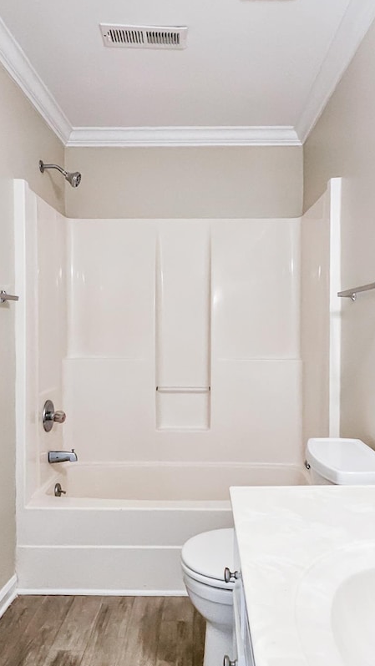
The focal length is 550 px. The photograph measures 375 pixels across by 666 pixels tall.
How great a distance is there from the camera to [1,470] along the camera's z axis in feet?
7.46

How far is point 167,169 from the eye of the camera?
129 inches

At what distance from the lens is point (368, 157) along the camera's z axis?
1.96 metres

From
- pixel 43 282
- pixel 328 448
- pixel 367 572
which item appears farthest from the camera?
pixel 43 282

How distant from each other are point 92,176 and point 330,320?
1.73 metres

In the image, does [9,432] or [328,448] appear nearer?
[328,448]

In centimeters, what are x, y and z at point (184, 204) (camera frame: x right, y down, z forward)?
(-2, -77, 329)

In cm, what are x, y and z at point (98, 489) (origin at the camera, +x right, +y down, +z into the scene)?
(-51, 89, 311)

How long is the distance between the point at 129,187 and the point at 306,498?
2.50m

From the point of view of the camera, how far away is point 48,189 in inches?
116

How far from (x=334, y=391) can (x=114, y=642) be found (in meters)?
1.34

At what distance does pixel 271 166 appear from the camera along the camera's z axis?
326 cm

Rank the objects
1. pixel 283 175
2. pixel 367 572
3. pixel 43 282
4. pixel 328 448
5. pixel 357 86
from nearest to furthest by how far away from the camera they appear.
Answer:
pixel 367 572 → pixel 328 448 → pixel 357 86 → pixel 43 282 → pixel 283 175

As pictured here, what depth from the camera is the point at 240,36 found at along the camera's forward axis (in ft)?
7.04

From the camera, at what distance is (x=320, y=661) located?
0.63 metres

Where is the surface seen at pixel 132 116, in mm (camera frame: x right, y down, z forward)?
(-301, -1186, 2988)

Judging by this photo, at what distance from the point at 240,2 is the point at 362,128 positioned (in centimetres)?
63

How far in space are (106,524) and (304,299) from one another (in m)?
1.63

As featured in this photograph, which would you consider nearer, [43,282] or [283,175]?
[43,282]

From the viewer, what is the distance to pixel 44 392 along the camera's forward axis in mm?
2779

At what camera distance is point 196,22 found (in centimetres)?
206

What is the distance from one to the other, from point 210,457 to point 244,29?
220 cm

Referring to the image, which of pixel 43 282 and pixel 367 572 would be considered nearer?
pixel 367 572
